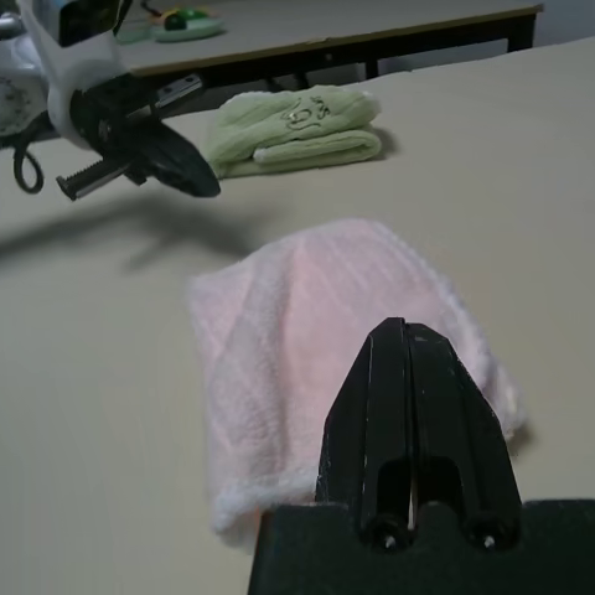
Question: What's the overall length of the towel at pixel (x=263, y=133)? Round it. Reply in plain English.
Answer: Around 16 cm long.

Question: Looking at this photo, what's the depth of the towel at pixel (x=263, y=133)? Round it. Reply in plain English.
Answer: 47 cm, roughly.

